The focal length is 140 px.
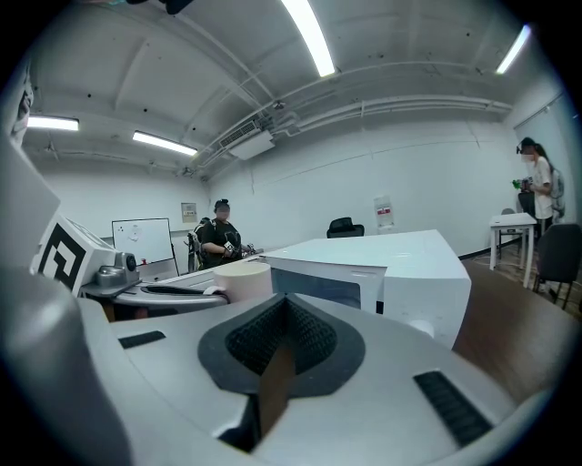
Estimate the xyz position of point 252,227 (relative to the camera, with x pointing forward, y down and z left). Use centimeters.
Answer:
(324.5, -6.0, 87.9)

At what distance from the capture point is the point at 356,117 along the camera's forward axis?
2.048m

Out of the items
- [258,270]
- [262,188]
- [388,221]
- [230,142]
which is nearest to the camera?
[258,270]

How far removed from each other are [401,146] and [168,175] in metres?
5.192

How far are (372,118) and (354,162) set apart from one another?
3.275ft

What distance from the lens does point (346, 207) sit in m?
2.301

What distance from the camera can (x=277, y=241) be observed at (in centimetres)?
296.6

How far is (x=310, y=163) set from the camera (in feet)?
8.335

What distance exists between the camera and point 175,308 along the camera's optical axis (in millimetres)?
86

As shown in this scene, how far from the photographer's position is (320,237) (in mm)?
2553

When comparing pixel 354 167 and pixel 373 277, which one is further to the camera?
pixel 354 167

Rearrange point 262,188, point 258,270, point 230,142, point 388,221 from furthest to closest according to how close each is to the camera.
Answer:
point 262,188 → point 230,142 → point 388,221 → point 258,270

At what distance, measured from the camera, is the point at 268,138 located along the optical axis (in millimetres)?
2373

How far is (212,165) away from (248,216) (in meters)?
1.941

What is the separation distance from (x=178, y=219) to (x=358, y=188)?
4.197 meters

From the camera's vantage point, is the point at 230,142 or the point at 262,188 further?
the point at 262,188

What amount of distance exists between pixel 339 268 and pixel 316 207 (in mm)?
2427

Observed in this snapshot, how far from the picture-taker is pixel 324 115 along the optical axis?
1.817 meters

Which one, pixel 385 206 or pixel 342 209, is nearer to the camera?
pixel 385 206

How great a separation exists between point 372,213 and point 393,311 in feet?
7.868

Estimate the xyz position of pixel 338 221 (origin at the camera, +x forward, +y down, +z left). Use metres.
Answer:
(1.699, -0.102, -0.637)

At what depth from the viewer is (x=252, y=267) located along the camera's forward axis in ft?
0.591

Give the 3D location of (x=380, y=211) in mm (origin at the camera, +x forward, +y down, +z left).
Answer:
(1994, -293, -1494)
